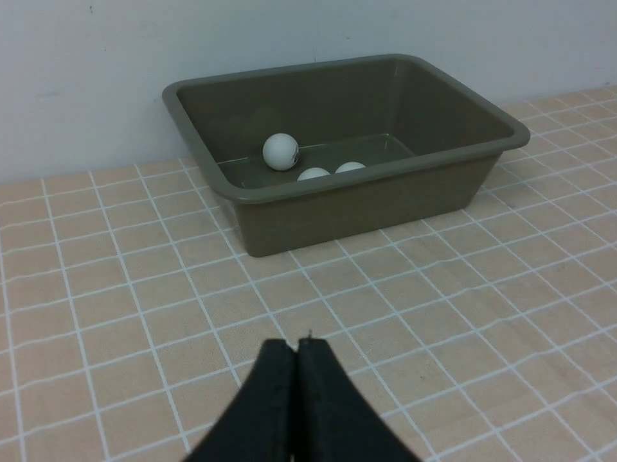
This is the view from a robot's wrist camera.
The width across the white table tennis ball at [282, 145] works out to 0.04 metres.
